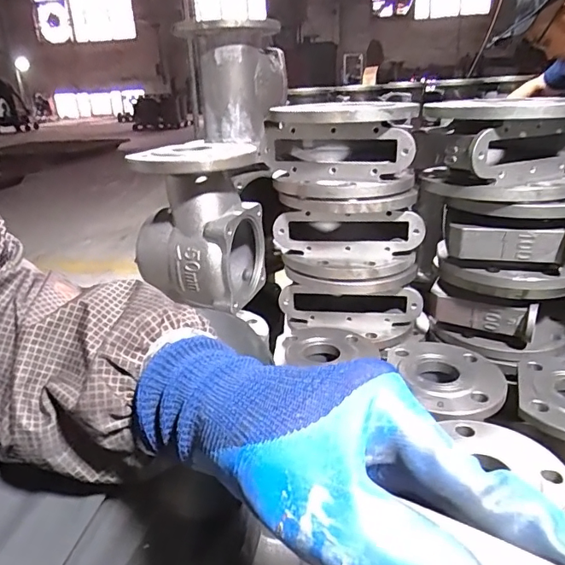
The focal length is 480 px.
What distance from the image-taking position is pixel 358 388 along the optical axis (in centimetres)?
17.7

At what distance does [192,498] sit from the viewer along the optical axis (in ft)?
1.027

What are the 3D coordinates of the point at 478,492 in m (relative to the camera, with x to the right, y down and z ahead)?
(0.065, 0.070, 0.159)

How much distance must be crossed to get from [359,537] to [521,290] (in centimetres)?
59.6

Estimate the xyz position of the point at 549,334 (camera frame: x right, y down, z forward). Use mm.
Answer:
(401, 78, 719)

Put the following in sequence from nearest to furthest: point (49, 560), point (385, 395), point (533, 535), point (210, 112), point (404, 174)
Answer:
point (533, 535), point (385, 395), point (49, 560), point (404, 174), point (210, 112)

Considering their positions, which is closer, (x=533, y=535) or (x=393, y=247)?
(x=533, y=535)

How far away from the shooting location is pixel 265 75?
0.939 metres

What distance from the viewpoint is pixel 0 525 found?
0.258 m

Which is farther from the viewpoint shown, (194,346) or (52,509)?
(52,509)

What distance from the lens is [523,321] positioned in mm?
677

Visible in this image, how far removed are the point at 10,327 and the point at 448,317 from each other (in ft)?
2.047

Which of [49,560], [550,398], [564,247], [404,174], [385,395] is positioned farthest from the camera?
[404,174]

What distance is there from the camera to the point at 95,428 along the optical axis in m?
0.219

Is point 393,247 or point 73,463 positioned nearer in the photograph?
point 73,463

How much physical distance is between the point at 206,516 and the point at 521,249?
512 millimetres

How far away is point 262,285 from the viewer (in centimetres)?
69.2

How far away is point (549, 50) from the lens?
4.402 ft

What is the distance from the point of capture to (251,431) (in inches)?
6.93

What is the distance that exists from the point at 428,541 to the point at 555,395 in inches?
19.71

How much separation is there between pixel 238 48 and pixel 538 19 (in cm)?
84.1

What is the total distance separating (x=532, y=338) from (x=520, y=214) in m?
0.196

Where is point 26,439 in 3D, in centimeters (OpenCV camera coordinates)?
(-12.3, 7.5, 22.9)
